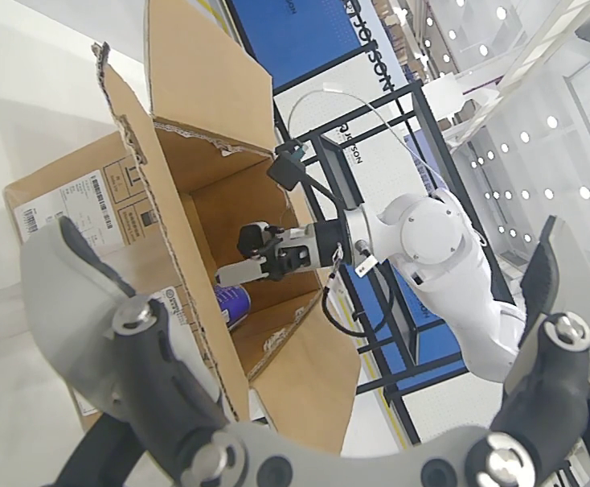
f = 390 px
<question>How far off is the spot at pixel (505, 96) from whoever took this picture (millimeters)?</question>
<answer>5331 mm.</answer>
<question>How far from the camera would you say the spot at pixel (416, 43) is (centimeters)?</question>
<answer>524.8 cm.</answer>
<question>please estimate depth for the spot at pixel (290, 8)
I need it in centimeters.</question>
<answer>323.7 cm.</answer>
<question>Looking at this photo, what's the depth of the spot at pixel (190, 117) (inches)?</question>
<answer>14.9 in.</answer>
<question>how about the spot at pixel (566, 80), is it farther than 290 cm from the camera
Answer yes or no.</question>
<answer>Yes.</answer>
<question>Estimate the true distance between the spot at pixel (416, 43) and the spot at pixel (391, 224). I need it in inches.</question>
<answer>231.5 in.</answer>
